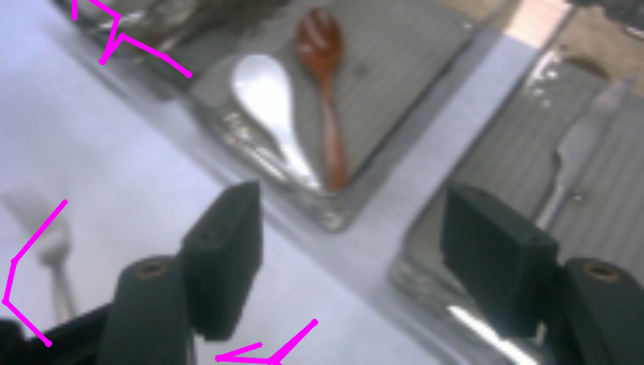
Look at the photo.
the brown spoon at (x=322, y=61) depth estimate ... 273 millimeters.
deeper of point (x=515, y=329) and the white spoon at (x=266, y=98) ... The white spoon at (x=266, y=98).
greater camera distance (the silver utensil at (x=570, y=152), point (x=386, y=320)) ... The silver utensil at (x=570, y=152).
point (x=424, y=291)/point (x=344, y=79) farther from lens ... Point (x=344, y=79).
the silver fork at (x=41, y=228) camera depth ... 248 millimeters.
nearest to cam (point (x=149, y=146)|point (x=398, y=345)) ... Point (x=398, y=345).
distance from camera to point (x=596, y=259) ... 214 millimeters.
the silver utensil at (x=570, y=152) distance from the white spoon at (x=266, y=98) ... 234 millimeters.
